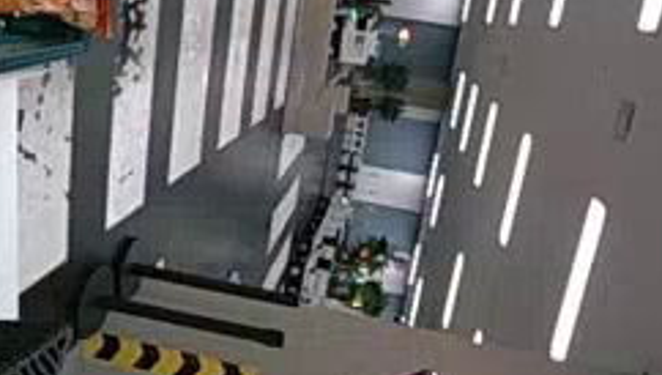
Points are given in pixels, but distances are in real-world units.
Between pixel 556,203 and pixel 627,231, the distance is 4.7 feet.
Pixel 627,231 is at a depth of 12.1 feet.
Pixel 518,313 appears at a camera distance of 18.4 feet.
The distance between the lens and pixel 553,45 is 19.8 feet.
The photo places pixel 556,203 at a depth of 16.8 feet.
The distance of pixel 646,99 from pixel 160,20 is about 9.6 feet.
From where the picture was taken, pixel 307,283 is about 30.9 feet away.
